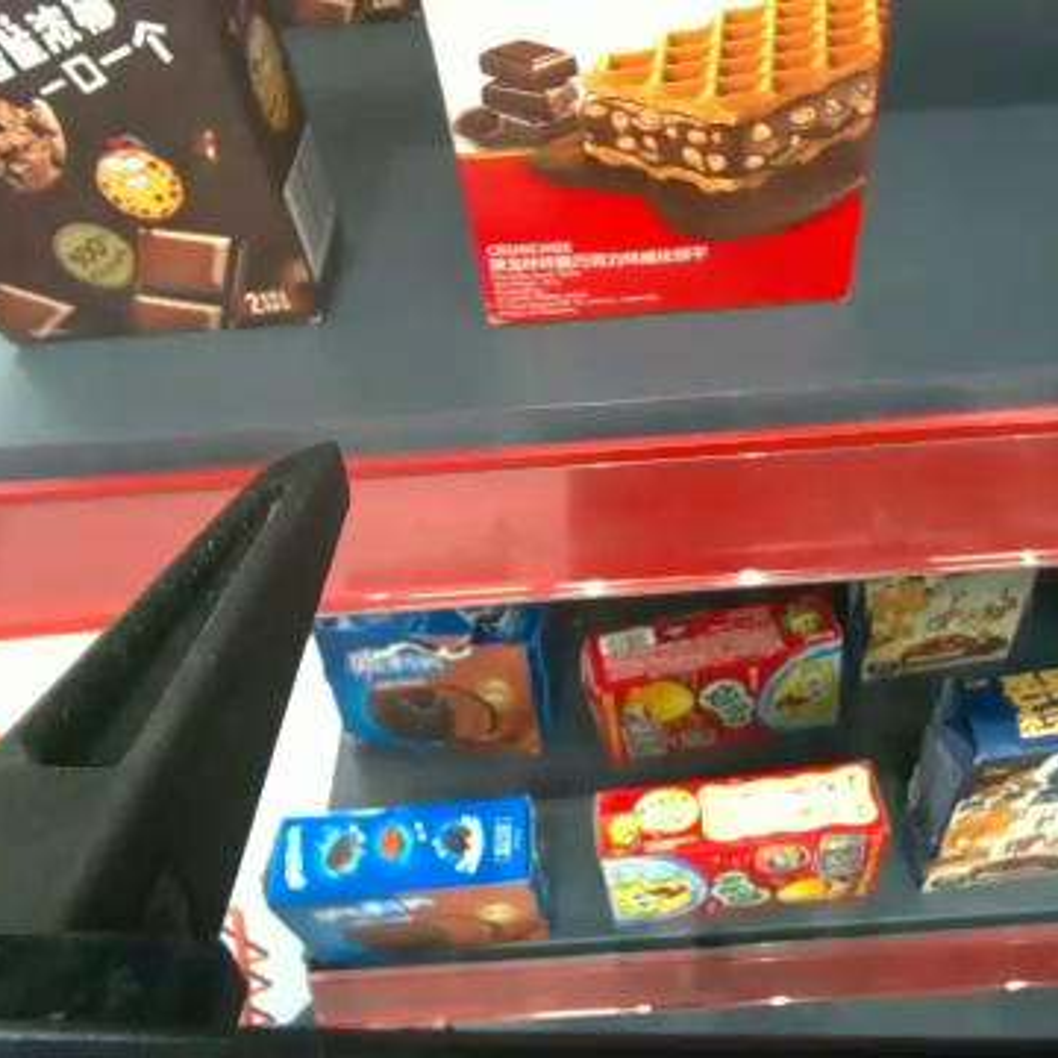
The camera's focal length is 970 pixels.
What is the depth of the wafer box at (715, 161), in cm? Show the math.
Real size ≈ 9.8 cm
Opposite edges: (459, 161), (868, 161)
Size in pixels = 868 − 459 = 409 px
Depth = focal length × real size / size in pixels = 970 × 9.8 / 409 = 23.2 cm
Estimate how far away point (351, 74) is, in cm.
34.4
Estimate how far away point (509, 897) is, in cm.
47.7
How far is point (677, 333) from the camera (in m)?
0.25
